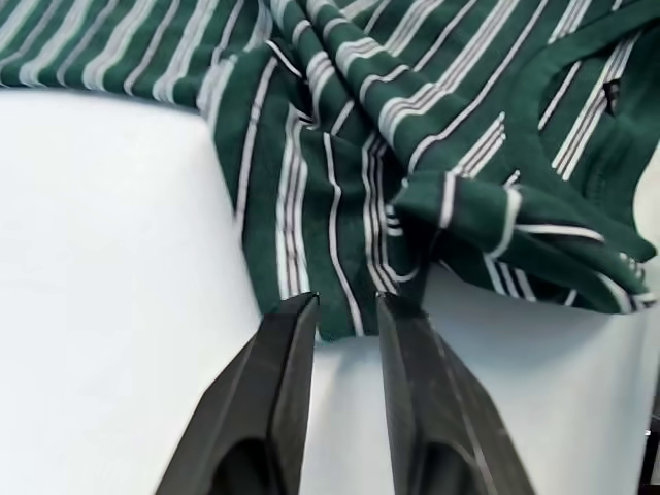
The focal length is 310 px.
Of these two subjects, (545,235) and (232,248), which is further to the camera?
(232,248)

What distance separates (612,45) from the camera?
0.151 meters

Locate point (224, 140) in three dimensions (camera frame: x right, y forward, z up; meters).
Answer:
(-0.049, 0.135, 0.055)

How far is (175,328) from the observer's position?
0.134 metres

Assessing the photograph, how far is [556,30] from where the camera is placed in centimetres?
15.5

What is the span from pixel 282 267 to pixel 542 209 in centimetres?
8.8

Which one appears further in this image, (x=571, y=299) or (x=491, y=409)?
(x=571, y=299)

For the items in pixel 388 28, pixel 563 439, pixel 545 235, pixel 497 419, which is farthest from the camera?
pixel 388 28

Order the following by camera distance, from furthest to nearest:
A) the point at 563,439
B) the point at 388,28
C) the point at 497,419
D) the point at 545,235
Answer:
the point at 388,28 > the point at 563,439 > the point at 545,235 > the point at 497,419

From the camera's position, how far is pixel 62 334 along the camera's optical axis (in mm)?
131

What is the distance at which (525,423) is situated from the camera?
0.396 feet

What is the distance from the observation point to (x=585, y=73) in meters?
0.148

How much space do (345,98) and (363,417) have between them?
0.137 meters

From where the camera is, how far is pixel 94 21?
178mm

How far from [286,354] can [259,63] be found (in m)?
0.130

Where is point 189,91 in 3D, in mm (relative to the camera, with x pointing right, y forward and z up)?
(-77, 163, 92)

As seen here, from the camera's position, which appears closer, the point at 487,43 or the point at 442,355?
the point at 442,355

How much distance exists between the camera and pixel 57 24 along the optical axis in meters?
0.180

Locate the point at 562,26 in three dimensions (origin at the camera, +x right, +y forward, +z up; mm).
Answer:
(114, 155, 122)

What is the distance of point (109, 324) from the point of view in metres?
0.133

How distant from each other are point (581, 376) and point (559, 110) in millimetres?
118

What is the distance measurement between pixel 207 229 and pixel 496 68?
0.159m

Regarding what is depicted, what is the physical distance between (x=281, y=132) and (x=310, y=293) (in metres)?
0.081
